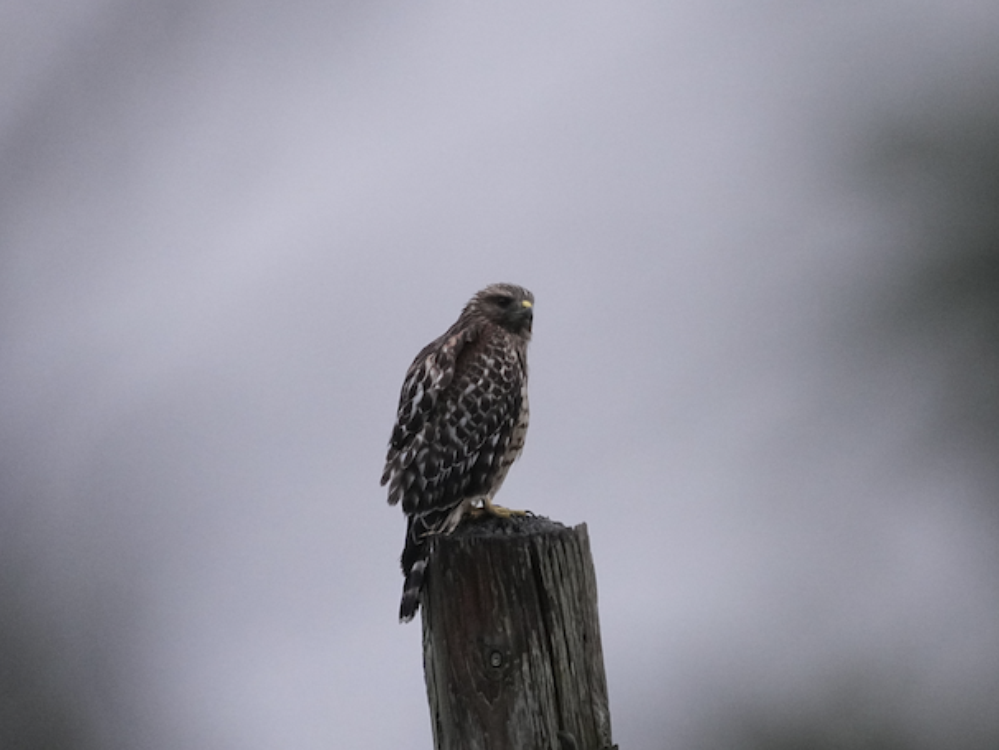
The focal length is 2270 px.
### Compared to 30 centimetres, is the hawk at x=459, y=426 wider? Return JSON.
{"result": false}

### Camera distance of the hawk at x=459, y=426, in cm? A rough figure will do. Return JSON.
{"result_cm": 274}

